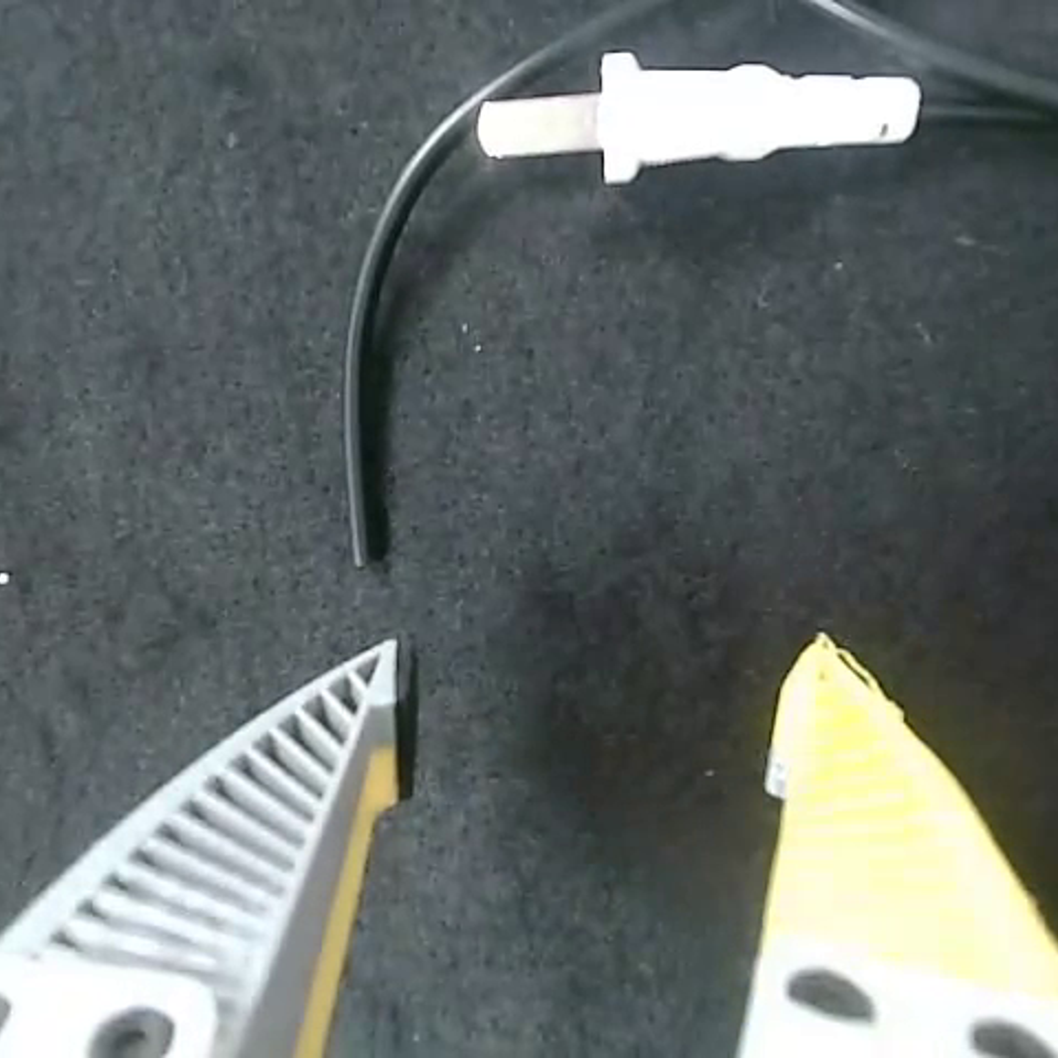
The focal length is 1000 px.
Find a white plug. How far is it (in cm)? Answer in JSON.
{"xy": [748, 111], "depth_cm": 12.7}
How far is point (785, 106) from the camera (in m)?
0.13
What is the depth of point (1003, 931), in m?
0.08
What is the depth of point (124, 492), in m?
0.16
